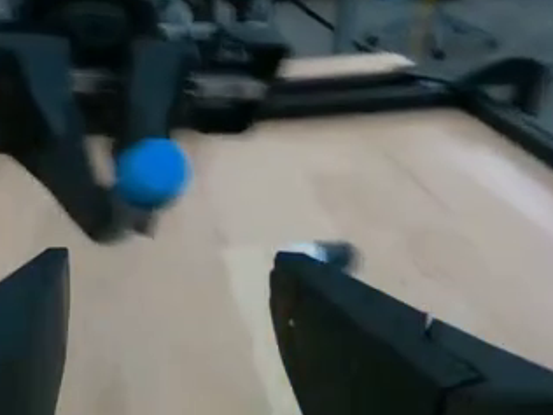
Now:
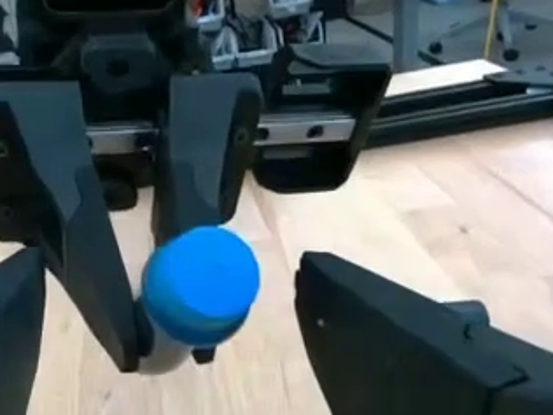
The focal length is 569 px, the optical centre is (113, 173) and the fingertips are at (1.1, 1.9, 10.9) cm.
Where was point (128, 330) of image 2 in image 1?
[96, 208]
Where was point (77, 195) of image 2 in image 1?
[64, 118]
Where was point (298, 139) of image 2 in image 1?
[222, 94]
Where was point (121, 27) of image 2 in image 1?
out of view
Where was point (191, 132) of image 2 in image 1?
[146, 82]
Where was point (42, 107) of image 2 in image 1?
[41, 54]
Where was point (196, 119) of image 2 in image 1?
[150, 73]
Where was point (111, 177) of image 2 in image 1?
[85, 109]
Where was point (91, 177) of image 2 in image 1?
[73, 107]
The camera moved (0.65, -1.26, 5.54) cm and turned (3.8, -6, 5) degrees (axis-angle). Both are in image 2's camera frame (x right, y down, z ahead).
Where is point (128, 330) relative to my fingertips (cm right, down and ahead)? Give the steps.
Match in image 1: (96, 208)
Lens distortion: small
Without the rotation = (96, 208) rotated by (-3.8, 6, -5) degrees = (161, 245)
Shift in y = 245 - 330 = -85 px
Pixels from centre = 245 - 173 = 72 px
Depth = (focal length · move down - pixels from centre · move ahead) / shift = (569 · (-1.26) - 72 · 5.54) / (-85) = (-716.94 - 398.88) / (-85) = -1115.82 / (-85) = 13.1 cm
Right of the camera = (x - centre x) · depth / focal length = (128 - 113) · 13.1 / 569 = 0.3 cm
Down from the camera = (y - centre y) · depth / focal length = (330 - 173) · 13.1 / 569 = 3.6 cm
Offset = (right, down, depth) - fingertips = (0.3, 3.6, 13.1) - (1.1, 1.9, 10.9) = (-0.8, 1.7, 2.2) cm
Would closing now pinch that exact spot? no
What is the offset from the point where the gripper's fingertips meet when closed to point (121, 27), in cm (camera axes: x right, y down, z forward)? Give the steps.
Match in image 1: out of view, so can't triangulate
Depth by eye ≈ 18.7 cm
Right of the camera = (x - centre x) · depth / focal length = (121 - 113) · 18.7 / 569 = 0.3 cm
Down from the camera = (y - centre y) · depth / focal length = (27 - 173) · 18.7 / 569 = -4.8 cm
Offset = (right, down, depth) - fingertips = (0.3, -4.8, 18.7) - (1.1, 1.9, 10.9) = (-0.8, -6.7, 7.8) cm
Would closing now pinch that exact spot? no
